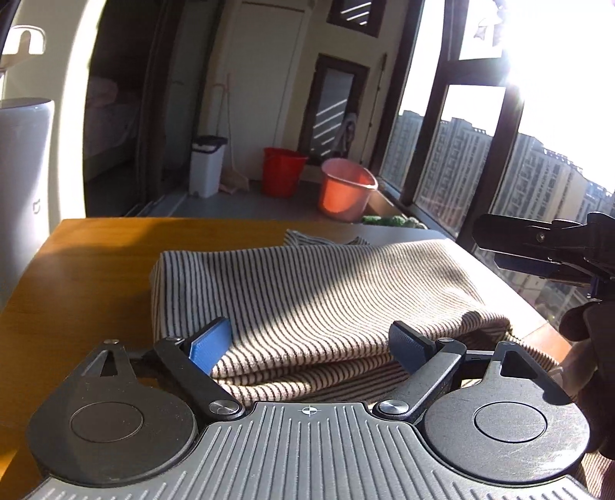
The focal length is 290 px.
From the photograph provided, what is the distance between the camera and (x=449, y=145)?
146.2 centimetres

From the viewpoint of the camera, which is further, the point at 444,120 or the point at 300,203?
the point at 300,203

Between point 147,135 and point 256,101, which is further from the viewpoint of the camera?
point 256,101

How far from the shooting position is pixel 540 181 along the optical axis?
858 millimetres

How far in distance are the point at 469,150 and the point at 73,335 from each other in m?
1.646

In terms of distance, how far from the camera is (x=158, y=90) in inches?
44.05

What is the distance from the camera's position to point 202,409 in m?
0.061

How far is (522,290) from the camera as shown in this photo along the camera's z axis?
955 millimetres

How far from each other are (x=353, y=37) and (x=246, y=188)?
5.019 ft

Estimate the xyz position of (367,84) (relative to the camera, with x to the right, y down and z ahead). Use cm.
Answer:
(47.7, -141.2, 206.3)

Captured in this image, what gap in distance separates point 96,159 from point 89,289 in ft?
6.206

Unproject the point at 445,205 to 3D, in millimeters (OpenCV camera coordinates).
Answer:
(780, -286, 1516)

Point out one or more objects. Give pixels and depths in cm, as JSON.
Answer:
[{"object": "red bucket", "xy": [283, 169], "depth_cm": 197.8}, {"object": "white bin", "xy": [208, 165], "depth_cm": 166.5}, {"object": "wooden table", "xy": [88, 269], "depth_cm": 20.3}, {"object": "pink bucket", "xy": [346, 185], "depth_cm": 182.9}]

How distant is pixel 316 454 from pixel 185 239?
0.941 ft

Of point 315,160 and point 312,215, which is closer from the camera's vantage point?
point 312,215

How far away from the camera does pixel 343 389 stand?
148 mm

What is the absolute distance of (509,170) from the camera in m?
1.013

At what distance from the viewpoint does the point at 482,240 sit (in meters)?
0.178
